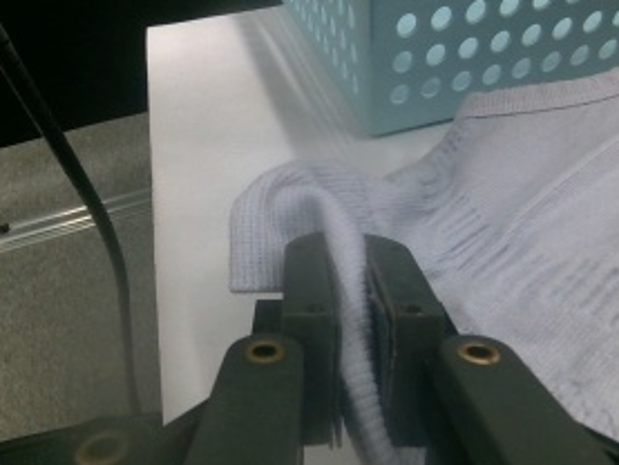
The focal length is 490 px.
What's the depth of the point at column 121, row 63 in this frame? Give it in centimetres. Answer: 126.3 cm.
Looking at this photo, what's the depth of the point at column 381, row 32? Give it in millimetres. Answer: 192 mm.
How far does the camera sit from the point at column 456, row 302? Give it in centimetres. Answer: 14.7 cm.
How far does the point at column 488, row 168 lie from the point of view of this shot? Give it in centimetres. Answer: 18.4 cm.
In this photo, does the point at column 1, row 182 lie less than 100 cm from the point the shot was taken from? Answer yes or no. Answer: No.
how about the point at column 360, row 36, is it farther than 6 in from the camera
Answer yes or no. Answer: Yes.
